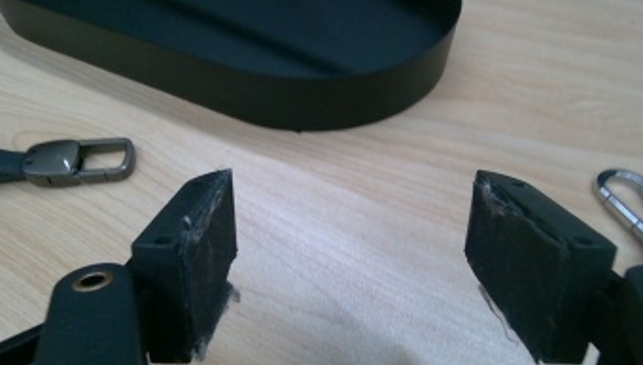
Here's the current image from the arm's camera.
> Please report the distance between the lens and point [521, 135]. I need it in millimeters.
around 187 millimeters
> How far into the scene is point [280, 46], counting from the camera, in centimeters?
around 23 centimeters
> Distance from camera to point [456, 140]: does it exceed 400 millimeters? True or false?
false
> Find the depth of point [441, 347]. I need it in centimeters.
around 13 centimeters
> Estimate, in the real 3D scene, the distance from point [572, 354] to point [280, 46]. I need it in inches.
around 8 inches
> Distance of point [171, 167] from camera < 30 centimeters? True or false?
true
